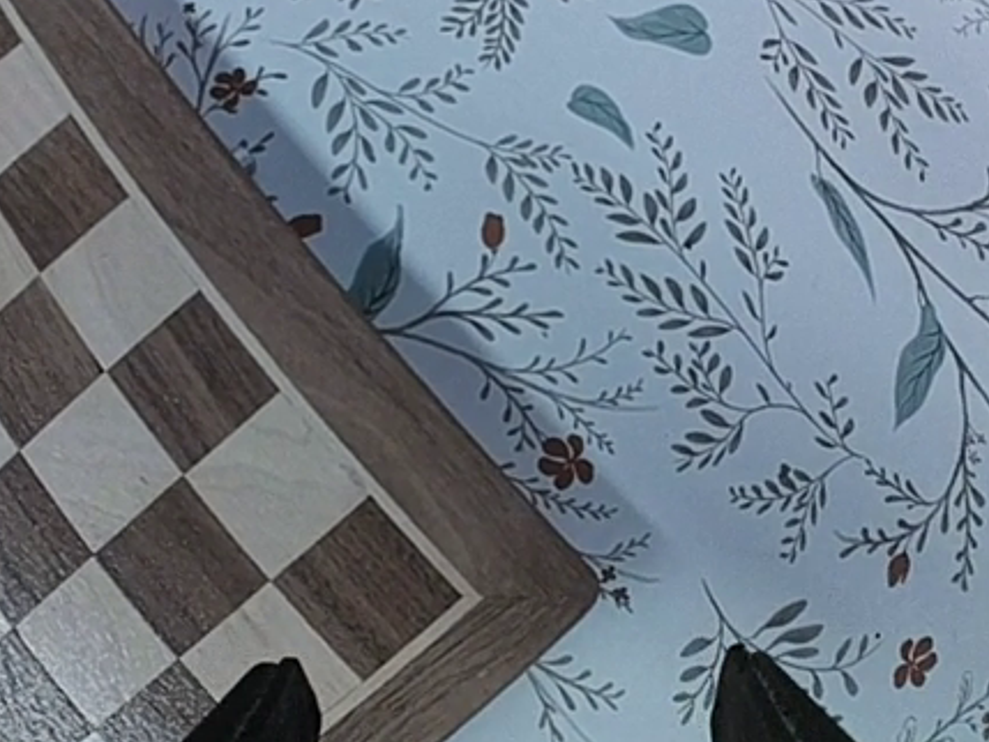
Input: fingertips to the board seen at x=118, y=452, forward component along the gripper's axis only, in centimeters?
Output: 7.0 centimeters
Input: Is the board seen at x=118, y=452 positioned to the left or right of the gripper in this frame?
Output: left
